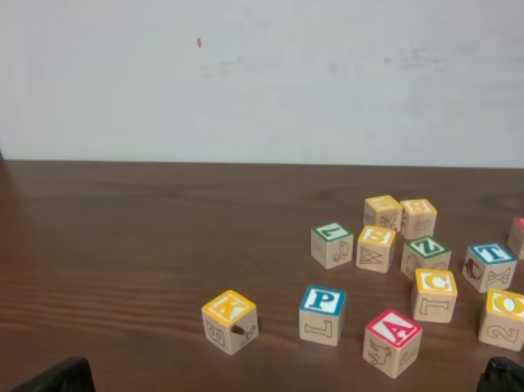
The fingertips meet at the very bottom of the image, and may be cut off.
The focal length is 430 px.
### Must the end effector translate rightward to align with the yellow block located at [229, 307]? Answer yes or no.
no

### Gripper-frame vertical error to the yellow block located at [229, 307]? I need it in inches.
4.7 in down

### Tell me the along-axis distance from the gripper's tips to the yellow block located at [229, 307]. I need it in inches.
7.5 in

